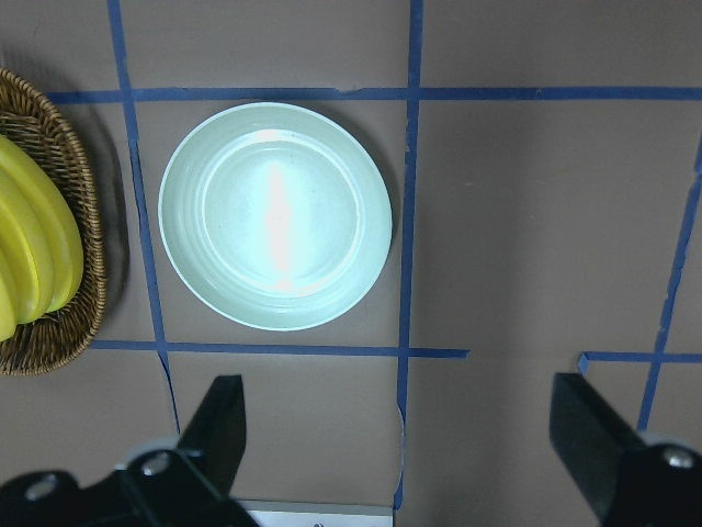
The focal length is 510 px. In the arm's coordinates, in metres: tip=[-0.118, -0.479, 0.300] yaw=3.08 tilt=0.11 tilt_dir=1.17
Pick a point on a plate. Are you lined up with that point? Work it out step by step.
Plate: pixel (276, 219)
Spot straight below the gripper: (392, 200)
Offset right in the image ≈ -0.100 m
Offset up in the image ≈ -0.014 m
Image right, in the arm's axes = (cos(yaw), sin(yaw)) = (cos(3.08), sin(3.08)) = (-0.998, 0.062)
Image up, in the arm's axes = (-sin(yaw), cos(yaw)) = (-0.062, -0.998)
Move = offset right × image right + offset up × image up = -0.100 × (-0.998, 0.062) + (-0.014) × (-0.062, -0.998) = (0.101, 0.008) m
Target = tip + move = (-0.118, -0.479) + (0.101, 0.008) = (-0.017, -0.471) m
Length of the move = √(0.101² + 0.008²) = 0.101 m
Lined up (within 0.02 m)? 0.101 ≥ 0.02, so no
